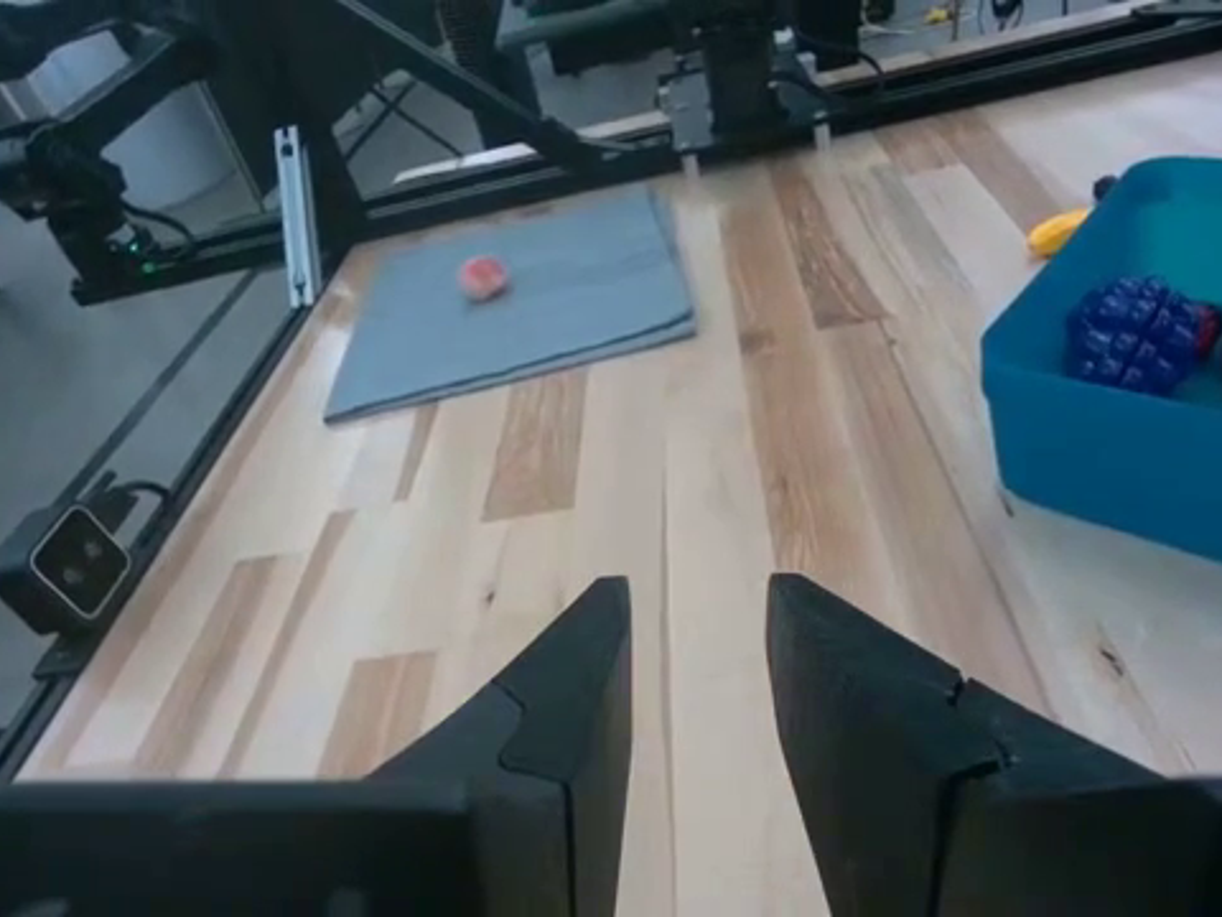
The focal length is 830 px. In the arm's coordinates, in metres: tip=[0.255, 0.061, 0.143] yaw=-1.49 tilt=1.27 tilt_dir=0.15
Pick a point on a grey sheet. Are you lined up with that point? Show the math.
Grey sheet: pixel (599, 301)
Where the gripper would land if lowered straight down: below the picture
Gap right in the picture: about -0.059 m
Gap up in the picture: about 0.409 m
Picture right, in the arm's axes = (cos(yaw), sin(yaw)) = (cos(-1.49), sin(-1.49)) = (0.081, -0.997)
Picture up, in the arm's axes = (-sin(yaw), cos(yaw)) = (0.997, 0.081)
Move = gap right * picture right + gap up * picture up = -0.059 * (0.081, -0.997) + 0.409 * (0.997, 0.081) = (0.403, 0.092) m
New position = tip + move = (0.255, 0.061) + (0.403, 0.092) = (0.658, 0.153) m
Length of the move = sqrt(0.403^2 + 0.092^2) = 0.413 m
Lined up (within 0.02 m)? 0.413 >= 0.02, so no
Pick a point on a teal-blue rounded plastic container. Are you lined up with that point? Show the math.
Teal-blue rounded plastic container: pixel (1174, 469)
Where the gripper would land if lowered straight down: below the picture
Gap right in the picture: about 0.151 m
Gap up in the picture: about 0.137 m
Picture right, in the arm's axes = (cos(yaw), sin(yaw)) = (cos(-1.49), sin(-1.49)) = (0.081, -0.997)
Picture up, in the arm's axes = (-sin(yaw), cos(yaw)) = (0.997, 0.081)
Move = gap right * picture right + gap up * picture up = 0.151 * (0.081, -0.997) + 0.137 * (0.997, 0.081) = (0.149, -0.139) m
New position = tip + move = (0.255, 0.061) + (0.149, -0.139) = (0.404, -0.078) m
Length of the move = sqrt(0.149^2 + (-0.139)^2) = 0.204 m
Lined up (within 0.02 m)? 0.204 >= 0.02, so no
